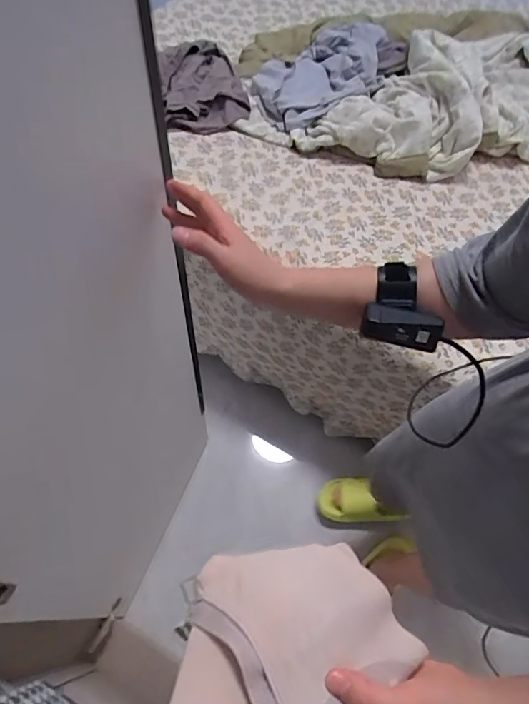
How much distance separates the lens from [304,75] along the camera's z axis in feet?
3.951

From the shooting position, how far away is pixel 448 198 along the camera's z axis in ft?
3.664

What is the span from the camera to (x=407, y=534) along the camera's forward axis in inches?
46.00

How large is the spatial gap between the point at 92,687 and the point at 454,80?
146.6 cm

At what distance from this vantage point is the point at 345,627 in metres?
0.337

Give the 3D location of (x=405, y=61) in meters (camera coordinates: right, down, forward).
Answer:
(0.368, -0.760, 1.231)

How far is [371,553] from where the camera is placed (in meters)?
1.162

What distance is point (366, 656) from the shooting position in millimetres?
334

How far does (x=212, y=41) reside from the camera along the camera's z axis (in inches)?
51.97

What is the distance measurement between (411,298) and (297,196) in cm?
73.2

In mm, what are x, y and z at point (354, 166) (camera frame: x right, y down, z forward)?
(217, -451, 1141)

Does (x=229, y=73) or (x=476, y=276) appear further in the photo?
(x=229, y=73)

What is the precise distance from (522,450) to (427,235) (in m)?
0.621

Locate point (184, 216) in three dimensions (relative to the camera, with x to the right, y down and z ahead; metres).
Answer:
(-0.085, -0.142, 0.496)

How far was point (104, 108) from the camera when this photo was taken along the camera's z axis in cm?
58.9

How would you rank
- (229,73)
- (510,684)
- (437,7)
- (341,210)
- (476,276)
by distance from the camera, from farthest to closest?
(437,7), (229,73), (341,210), (476,276), (510,684)

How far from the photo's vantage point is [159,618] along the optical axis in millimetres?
1124

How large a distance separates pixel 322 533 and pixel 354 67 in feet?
3.929

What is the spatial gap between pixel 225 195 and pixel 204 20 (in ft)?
2.374

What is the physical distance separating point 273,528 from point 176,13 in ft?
4.914

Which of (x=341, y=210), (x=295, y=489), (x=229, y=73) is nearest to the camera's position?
(x=341, y=210)

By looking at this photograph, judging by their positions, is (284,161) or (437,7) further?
(437,7)

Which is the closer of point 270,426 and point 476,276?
point 476,276
